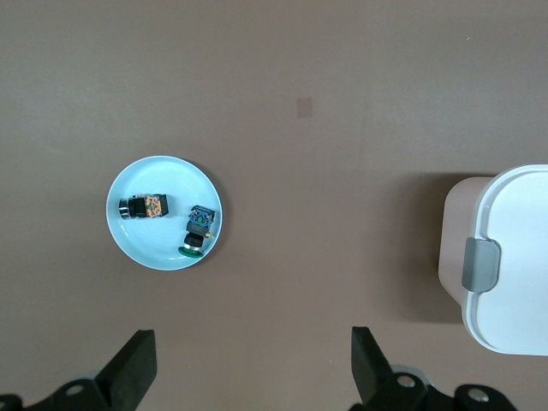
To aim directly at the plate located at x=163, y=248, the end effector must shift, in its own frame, down.
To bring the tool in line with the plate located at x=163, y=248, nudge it left.
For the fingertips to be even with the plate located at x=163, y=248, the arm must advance 382 mm.
